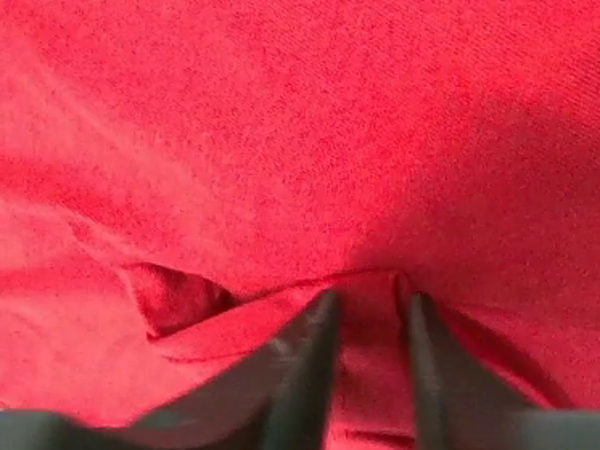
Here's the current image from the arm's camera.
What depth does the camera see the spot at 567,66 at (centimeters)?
11.1 centimetres.
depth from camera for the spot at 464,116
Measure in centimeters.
12.3 centimetres.
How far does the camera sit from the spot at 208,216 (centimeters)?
16.1 centimetres.
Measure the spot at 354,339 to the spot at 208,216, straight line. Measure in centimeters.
4.8 centimetres.
